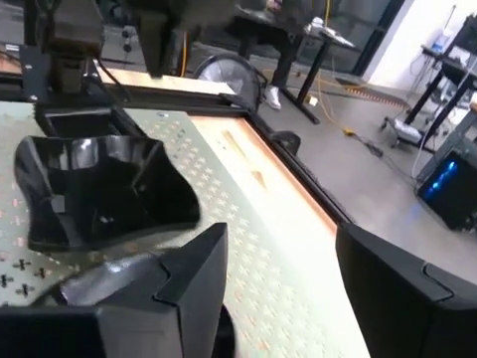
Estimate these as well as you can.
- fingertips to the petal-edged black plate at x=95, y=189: 17 centimetres
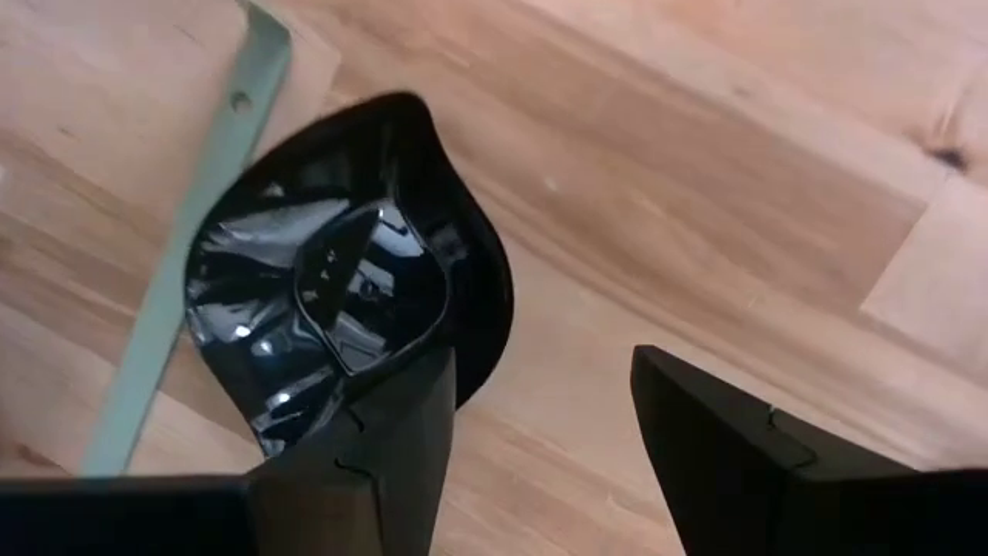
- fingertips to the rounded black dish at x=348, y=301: 7 centimetres
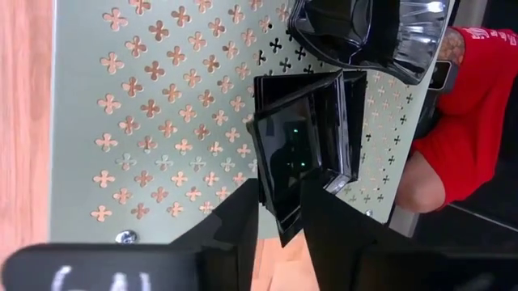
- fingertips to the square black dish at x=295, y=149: 3 centimetres
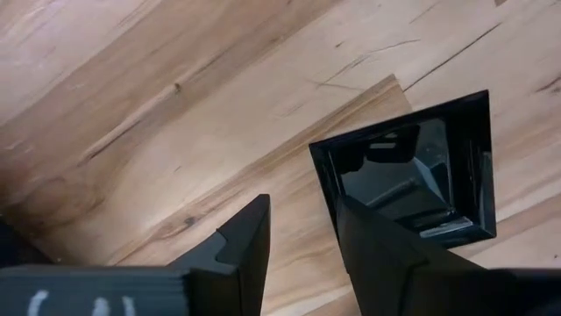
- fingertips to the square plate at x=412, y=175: 5 centimetres
